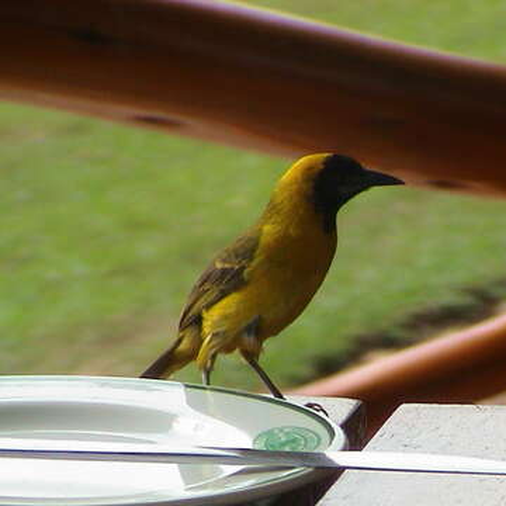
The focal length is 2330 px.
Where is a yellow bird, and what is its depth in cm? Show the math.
Pixel: (269, 269)
Edge pixels: (167, 375), (353, 162)
Size in the image = sqrt((353 - 167)^2 + (375 - 162)^2) = 283 px
Real size ≈ 15.5 cm
Distance from the camera = focal length * real size / size in the image = 2330 * 15.5 / 283 = 127.6 cm
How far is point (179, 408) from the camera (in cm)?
130.9
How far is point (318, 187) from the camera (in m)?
1.280
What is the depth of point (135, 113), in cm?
180.9
